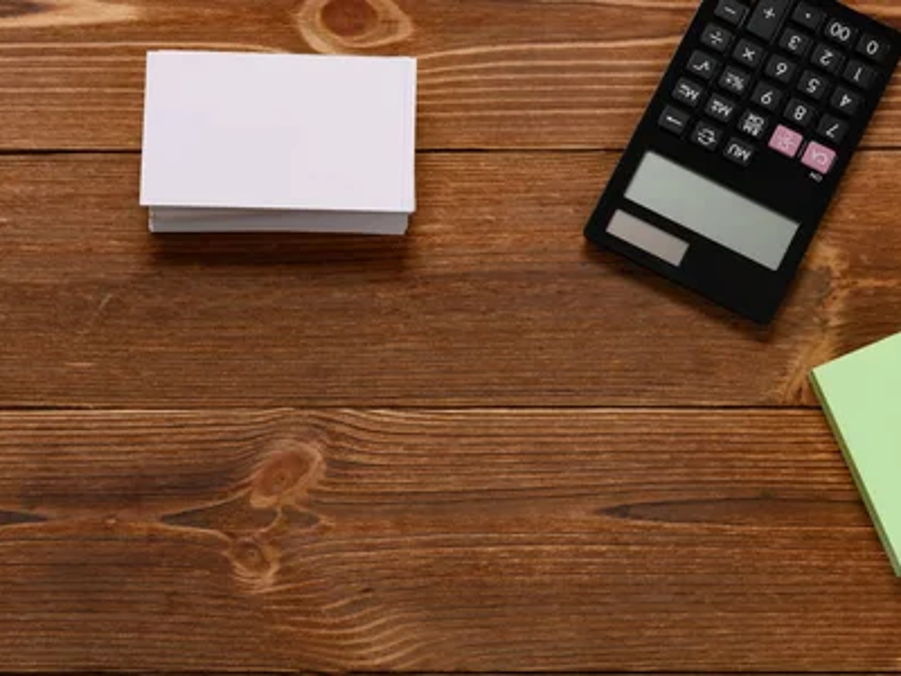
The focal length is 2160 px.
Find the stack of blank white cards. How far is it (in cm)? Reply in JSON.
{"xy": [280, 143], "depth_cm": 70.9}
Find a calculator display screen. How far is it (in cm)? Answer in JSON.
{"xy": [712, 210], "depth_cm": 72.0}
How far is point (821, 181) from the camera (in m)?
0.720
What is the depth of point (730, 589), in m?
0.712
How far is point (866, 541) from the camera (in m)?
0.713
